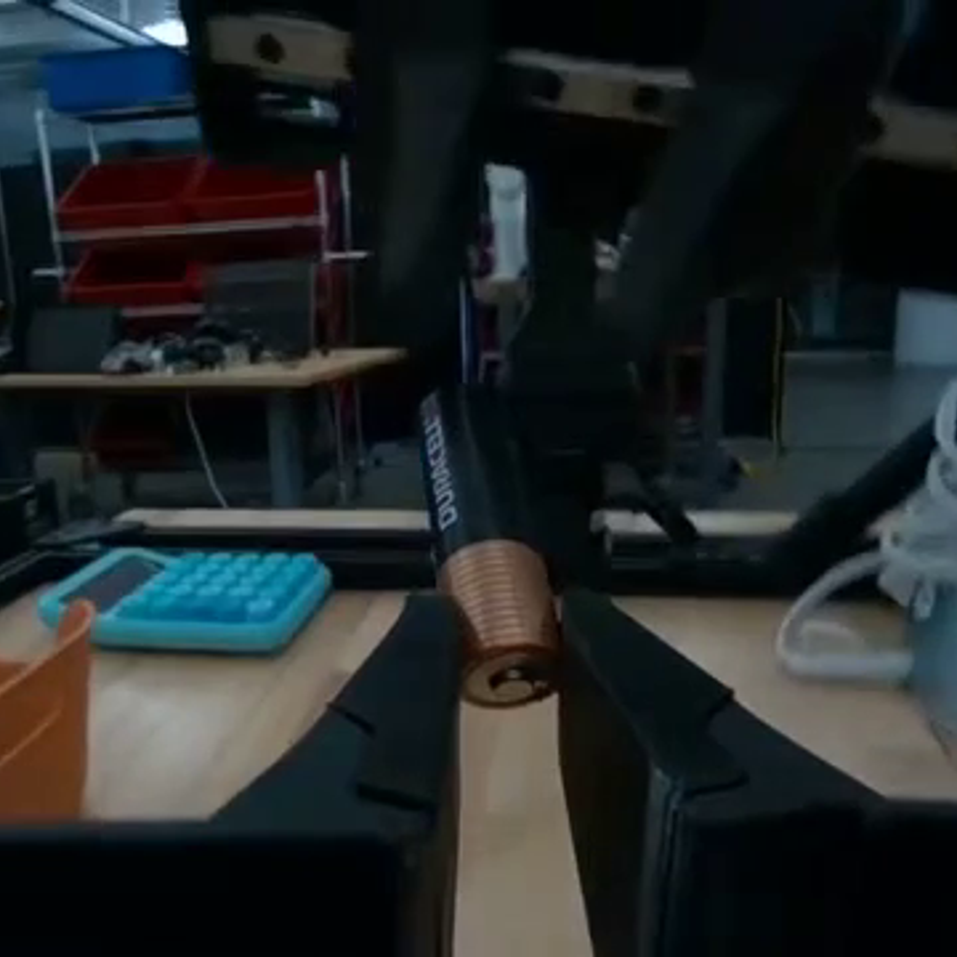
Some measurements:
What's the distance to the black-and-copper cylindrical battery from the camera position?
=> The depth at the black-and-copper cylindrical battery is 107 millimeters.
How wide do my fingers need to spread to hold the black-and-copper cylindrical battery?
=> The black-and-copper cylindrical battery is approximately 13 millimeters in width.
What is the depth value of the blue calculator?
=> The blue calculator has a depth from the camera of 488 millimeters.
